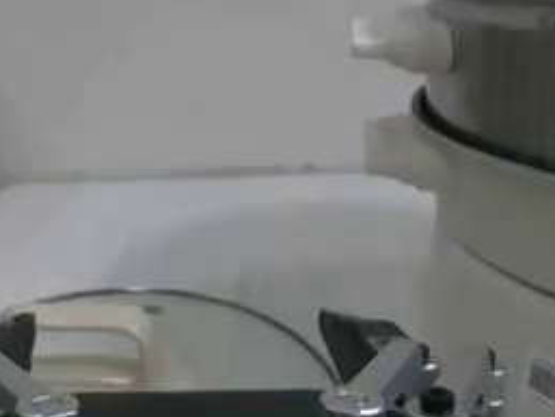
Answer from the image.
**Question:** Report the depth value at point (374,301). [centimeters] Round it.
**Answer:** 50 cm

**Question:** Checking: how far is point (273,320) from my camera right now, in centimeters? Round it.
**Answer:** 47 cm

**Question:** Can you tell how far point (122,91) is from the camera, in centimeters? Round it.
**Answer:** 72 cm

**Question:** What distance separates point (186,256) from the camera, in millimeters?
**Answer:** 574 mm

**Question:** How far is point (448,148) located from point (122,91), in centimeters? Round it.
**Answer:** 45 cm

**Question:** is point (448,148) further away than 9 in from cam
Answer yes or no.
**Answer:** Yes

